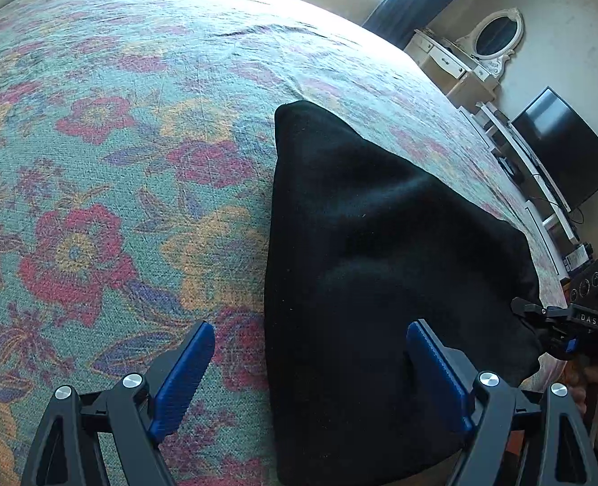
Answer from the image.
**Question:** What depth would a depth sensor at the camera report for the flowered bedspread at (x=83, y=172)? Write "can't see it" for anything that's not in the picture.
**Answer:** ~0.139 meters

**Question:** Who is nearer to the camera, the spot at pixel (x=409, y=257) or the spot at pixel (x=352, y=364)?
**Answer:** the spot at pixel (x=352, y=364)

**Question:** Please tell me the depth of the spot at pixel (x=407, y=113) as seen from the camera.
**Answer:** ~0.503 meters

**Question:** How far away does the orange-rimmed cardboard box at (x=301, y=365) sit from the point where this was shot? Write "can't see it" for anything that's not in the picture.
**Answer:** can't see it

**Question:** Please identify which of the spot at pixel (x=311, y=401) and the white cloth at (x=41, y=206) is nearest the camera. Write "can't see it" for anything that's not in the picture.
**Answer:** can't see it

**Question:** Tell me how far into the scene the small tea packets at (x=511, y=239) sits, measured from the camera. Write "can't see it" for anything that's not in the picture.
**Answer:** can't see it

